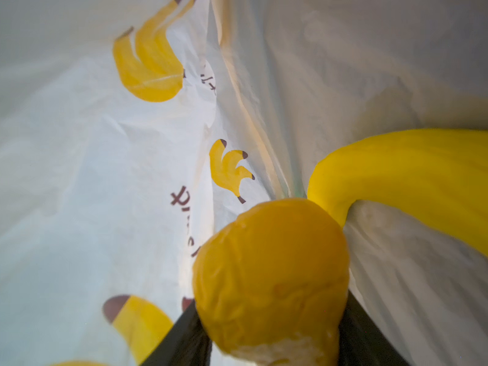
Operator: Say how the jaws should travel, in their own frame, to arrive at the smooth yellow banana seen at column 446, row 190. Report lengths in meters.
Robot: Right: 0.060 meters / up: 0.055 meters / back: 0.003 meters.
